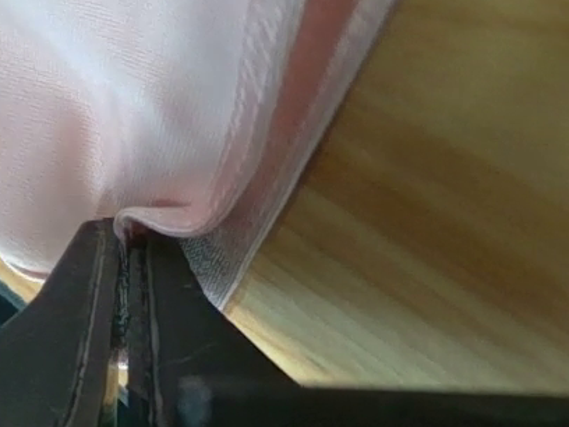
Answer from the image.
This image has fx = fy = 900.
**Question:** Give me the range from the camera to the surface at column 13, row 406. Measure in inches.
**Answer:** 3 inches

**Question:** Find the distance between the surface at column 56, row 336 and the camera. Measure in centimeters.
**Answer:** 9 centimeters

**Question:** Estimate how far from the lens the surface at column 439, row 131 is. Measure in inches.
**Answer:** 4 inches

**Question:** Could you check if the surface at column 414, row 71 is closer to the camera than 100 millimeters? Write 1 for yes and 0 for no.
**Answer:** 1

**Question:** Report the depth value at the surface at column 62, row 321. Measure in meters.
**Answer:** 0.10 meters

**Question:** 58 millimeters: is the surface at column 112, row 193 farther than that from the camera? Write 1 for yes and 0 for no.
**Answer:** 1

